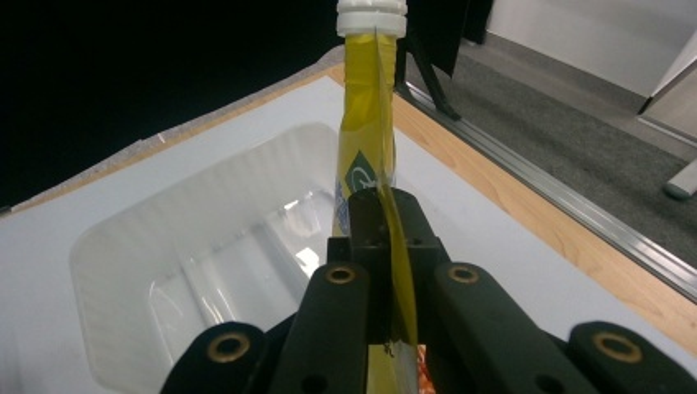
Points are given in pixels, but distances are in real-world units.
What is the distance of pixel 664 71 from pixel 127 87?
1798mm

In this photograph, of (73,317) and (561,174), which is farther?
(561,174)

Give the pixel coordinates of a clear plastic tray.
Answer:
(198, 247)

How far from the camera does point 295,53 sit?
4.648ft

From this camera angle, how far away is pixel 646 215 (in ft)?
3.567

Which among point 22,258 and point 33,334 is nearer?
point 33,334

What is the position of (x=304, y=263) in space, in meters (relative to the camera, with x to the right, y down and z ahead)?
(-0.042, 0.066, 0.351)

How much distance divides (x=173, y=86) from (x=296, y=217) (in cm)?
105.0

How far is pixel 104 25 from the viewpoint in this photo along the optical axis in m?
0.980

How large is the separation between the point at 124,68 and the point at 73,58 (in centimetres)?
12.4

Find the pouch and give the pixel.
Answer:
[367,123]

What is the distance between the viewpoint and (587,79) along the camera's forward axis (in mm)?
1434

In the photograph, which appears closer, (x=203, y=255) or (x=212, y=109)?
(x=203, y=255)

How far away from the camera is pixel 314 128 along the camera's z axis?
0.352 metres

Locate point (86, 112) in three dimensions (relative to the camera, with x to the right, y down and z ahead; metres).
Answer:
(-0.801, -0.258, 1.086)

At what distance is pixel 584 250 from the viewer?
359 millimetres

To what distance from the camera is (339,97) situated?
1.705 feet

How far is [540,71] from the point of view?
1.568 meters

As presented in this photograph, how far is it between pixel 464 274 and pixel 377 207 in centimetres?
3.5
